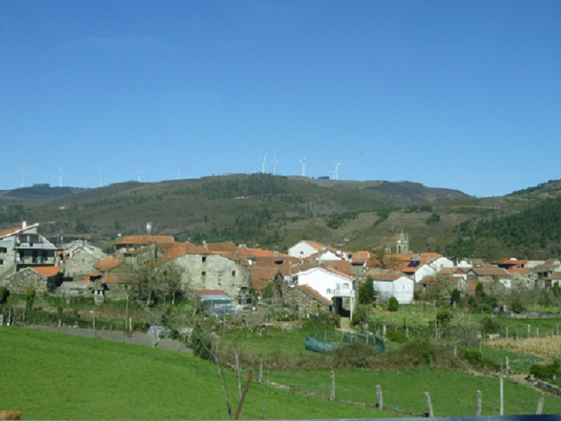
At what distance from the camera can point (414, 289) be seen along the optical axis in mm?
53132

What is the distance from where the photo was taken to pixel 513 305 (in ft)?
155

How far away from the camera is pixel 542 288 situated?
60294mm

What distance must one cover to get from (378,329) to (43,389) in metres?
23.8

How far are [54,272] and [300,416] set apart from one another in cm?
3317

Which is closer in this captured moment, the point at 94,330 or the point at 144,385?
the point at 144,385

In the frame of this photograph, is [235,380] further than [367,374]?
No

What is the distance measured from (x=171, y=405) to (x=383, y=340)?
19152 millimetres

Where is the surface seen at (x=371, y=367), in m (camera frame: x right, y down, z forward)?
(3.97, 6.87, 26.15)

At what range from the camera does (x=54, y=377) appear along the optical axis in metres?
15.5

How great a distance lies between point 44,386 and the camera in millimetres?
14402

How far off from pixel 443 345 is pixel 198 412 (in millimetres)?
17911

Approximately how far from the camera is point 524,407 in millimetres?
19927

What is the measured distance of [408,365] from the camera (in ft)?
87.2

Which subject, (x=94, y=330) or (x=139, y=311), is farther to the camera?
(x=139, y=311)

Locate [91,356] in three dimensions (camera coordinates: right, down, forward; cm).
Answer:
(-616, 476, 1925)

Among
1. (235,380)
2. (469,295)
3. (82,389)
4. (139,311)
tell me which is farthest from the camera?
(469,295)

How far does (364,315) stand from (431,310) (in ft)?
33.0

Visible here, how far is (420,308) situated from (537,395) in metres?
24.6

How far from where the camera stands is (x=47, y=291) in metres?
40.1

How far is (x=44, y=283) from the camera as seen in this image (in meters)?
40.1

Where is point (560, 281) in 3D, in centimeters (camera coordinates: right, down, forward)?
(2941, 744, 6331)

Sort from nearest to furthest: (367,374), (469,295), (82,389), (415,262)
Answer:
(82,389) → (367,374) → (469,295) → (415,262)
